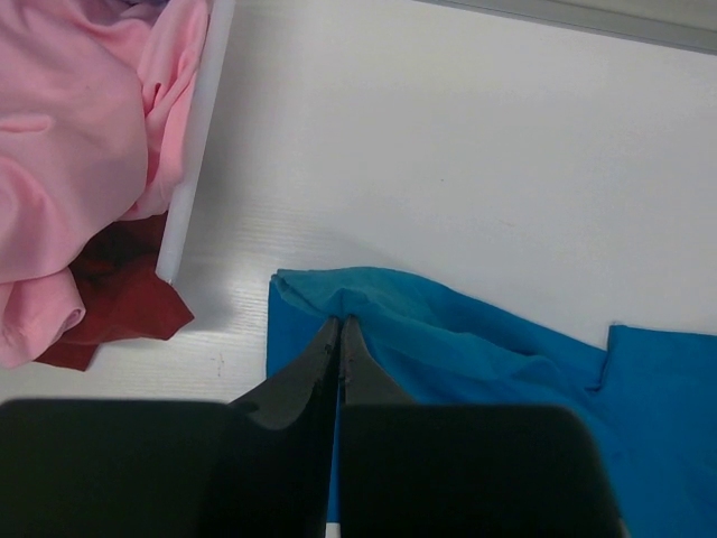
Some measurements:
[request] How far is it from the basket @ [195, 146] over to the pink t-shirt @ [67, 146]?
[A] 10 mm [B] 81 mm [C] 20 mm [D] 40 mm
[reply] B
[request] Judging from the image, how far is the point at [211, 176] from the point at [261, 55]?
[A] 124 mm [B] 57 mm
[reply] A
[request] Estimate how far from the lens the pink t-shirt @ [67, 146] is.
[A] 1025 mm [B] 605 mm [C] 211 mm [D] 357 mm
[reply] C
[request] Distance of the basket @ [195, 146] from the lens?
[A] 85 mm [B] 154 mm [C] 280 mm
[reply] C
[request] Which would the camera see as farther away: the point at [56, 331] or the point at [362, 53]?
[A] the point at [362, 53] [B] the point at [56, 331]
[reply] A
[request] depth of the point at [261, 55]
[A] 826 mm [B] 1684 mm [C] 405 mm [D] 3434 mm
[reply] C
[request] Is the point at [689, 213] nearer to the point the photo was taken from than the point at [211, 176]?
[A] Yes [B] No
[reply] B
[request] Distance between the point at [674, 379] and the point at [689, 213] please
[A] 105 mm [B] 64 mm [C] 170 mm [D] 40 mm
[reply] C
